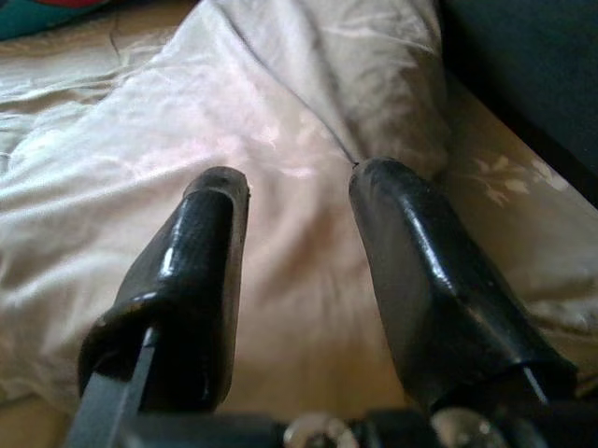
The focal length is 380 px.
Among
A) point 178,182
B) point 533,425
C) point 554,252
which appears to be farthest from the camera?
point 554,252

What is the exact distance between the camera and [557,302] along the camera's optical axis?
29.3cm

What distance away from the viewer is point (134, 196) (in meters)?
0.252

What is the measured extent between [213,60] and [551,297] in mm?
396

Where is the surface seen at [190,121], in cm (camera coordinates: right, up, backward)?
(-9.5, 8.5, -32.0)

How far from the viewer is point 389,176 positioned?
0.269ft

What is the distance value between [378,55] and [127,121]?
24.0cm

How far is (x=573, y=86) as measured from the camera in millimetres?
351

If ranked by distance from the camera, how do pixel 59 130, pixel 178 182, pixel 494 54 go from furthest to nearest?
pixel 59 130 → pixel 494 54 → pixel 178 182

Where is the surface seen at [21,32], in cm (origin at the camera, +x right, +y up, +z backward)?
(-58.6, 39.4, -77.5)

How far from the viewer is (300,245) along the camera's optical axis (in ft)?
0.632

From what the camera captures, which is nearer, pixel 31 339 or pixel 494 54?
pixel 31 339

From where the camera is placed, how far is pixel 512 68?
416mm

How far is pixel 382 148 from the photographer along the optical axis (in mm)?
258

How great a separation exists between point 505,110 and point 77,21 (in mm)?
871

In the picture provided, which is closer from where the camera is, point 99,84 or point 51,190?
point 51,190

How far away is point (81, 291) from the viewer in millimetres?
210

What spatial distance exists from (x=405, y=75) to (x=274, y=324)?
0.853 feet

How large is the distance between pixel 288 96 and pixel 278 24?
0.185 m

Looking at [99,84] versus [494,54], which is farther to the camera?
[99,84]

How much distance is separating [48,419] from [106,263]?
0.507 feet

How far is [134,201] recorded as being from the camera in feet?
0.818

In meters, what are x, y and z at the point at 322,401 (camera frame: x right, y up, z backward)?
(0.009, -0.080, -0.164)
